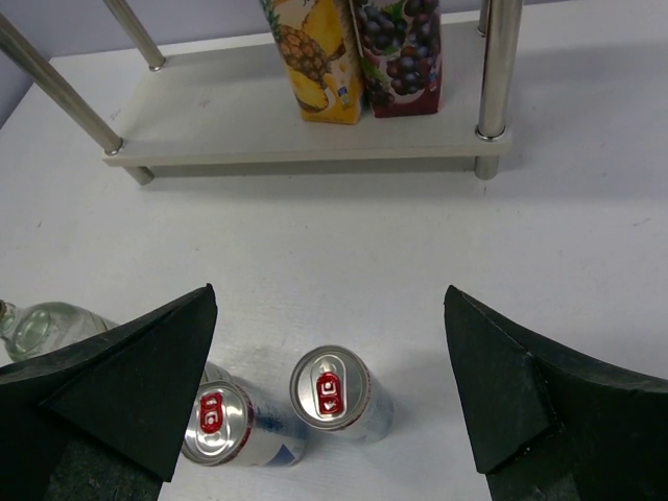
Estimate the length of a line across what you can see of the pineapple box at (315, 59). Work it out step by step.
Actual span ≈ 7.0 cm
Endpoints: (286, 66), (356, 51)
Span in the image = sqrt((356 - 286)^2 + (66 - 51)^2) = 72 px
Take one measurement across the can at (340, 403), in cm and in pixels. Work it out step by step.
Actual span ≈ 4.7 cm
Endpoints: (332, 431), (356, 354)
Span in the image = sqrt((356 - 332)^2 + (431 - 354)^2) = 81 px
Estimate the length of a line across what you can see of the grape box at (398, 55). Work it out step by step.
Actual span ≈ 7.4 cm
Endpoints: (362, 59), (441, 52)
Span in the image = sqrt((441 - 362)^2 + (59 - 52)^2) = 79 px
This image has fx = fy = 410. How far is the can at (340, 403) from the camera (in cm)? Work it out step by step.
Depth = focal length * actual span / span in the image = 410 * 4.7 / 81 = 23.8 cm
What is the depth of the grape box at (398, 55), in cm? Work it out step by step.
Depth = focal length * actual span / span in the image = 410 * 7.4 / 79 = 38.4 cm
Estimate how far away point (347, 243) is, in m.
0.46
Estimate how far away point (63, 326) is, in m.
0.34
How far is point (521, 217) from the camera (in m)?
0.43
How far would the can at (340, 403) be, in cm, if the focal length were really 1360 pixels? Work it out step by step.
Depth = focal length * actual span / span in the image = 1360 * 4.7 / 81 = 78.9 cm
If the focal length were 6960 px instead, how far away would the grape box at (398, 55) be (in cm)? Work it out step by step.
Depth = focal length * actual span / span in the image = 6960 * 7.4 / 79 = 651.9 cm
